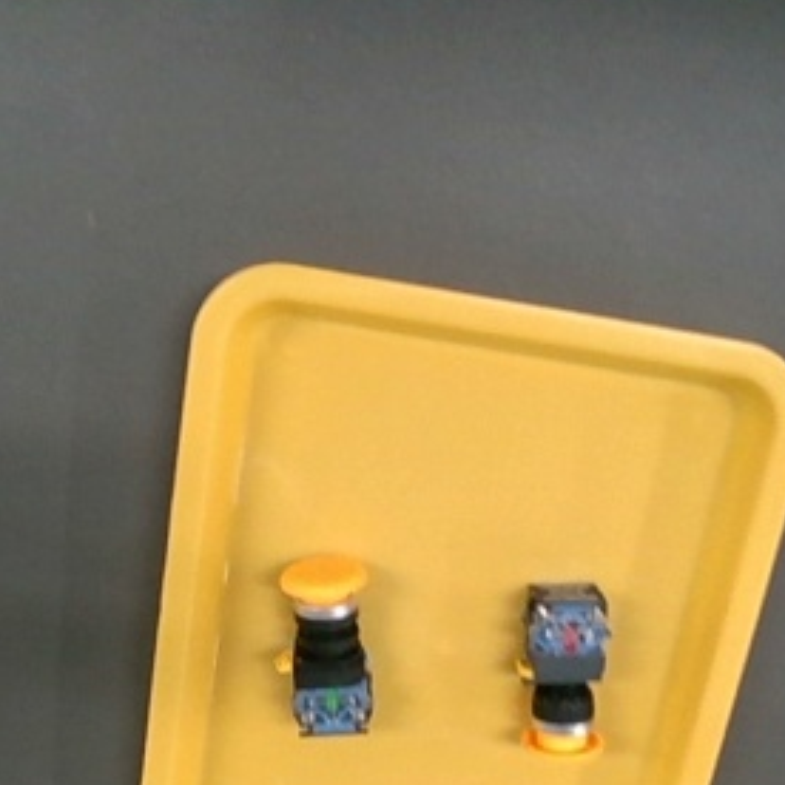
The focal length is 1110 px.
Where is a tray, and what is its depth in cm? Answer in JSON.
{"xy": [447, 436], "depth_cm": 49.9}
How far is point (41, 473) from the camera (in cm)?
50.5
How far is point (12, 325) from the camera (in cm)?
48.5
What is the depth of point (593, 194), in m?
0.470
